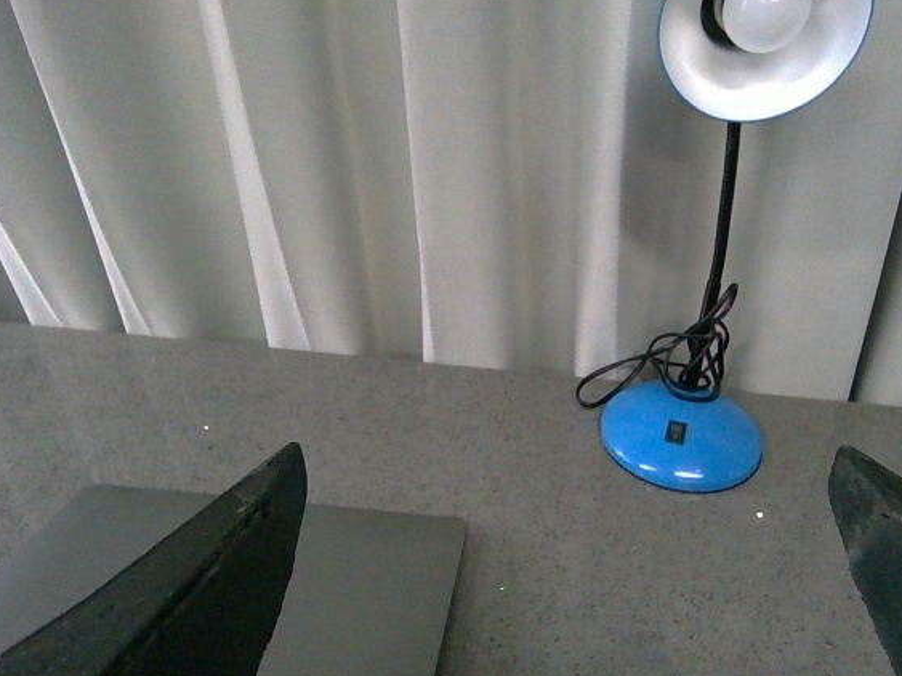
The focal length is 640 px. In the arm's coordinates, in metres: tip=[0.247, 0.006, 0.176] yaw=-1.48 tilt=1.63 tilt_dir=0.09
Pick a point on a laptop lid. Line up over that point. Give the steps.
Laptop lid: at (367, 601)
Where the gripper would land: below the image
Offset right in the image ≈ -0.104 m
Offset up in the image ≈ 0.208 m
Image right, in the arm's axes = (cos(yaw), sin(yaw)) = (cos(-1.48), sin(-1.48)) = (0.091, -0.996)
Image up, in the arm's axes = (-sin(yaw), cos(yaw)) = (0.996, 0.091)
Move = offset right × image right + offset up × image up = -0.104 × (0.091, -0.996) + 0.208 × (0.996, 0.091) = (0.198, 0.123) m
Goal = tip + move = (0.247, 0.006) + (0.198, 0.123) = (0.445, 0.129) m
Distance to move = √(0.198² + 0.123²) = 0.233 m
Lined up before moving (within 0.02 m)? 0.233 ≥ 0.02, so no
